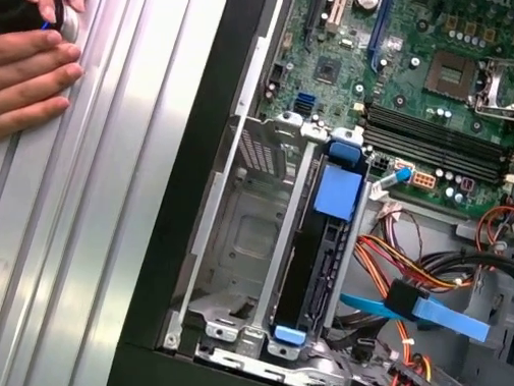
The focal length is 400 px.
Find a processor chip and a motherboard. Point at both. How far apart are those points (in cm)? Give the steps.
Processor chip: pixel (451, 73), depth ~ 36.9 cm
Motherboard: pixel (390, 68), depth ~ 36.8 cm
Offset in the image plane ~ 5.7 cm
Depth offset = 36.9 - 36.8 = 0.1 cm
Distance = sqrt(offset in the image plane**2 + depth offset**2) = sqrt(5.7**2 + 0.1**2) = 5.7 cm
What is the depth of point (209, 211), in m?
0.210
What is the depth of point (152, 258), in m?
0.202
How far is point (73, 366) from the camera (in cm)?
37.2
